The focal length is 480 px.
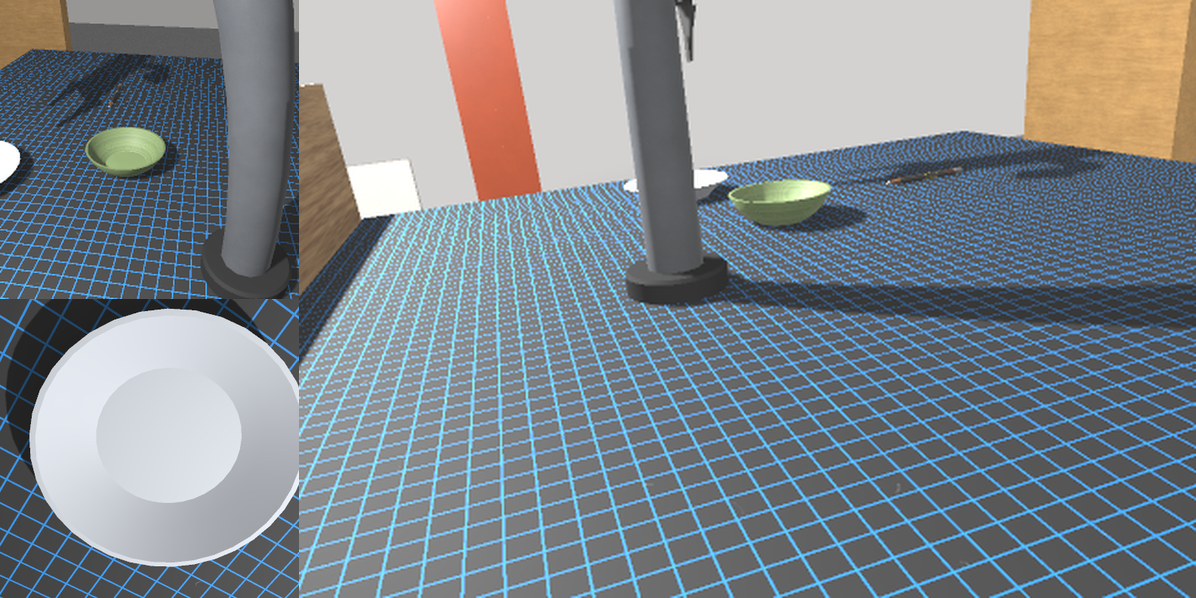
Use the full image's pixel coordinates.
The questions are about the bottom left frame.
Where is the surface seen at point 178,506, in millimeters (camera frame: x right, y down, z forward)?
(17, 35, 285)

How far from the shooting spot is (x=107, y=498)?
0.28 m

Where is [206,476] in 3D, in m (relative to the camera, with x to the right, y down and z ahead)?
(0.033, 0.017, 0.278)

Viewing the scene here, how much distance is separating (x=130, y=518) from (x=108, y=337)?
4.24 inches

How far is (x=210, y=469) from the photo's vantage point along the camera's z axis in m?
0.28

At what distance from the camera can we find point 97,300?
9.59 inches

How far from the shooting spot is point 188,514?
0.28 m

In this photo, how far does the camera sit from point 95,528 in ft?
0.90

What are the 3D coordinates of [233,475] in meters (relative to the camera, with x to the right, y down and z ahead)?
(0.049, 0.016, 0.276)

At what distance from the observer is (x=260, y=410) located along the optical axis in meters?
0.26

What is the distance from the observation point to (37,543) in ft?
0.99

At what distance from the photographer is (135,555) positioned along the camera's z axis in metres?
0.28

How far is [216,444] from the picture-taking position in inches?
10.63
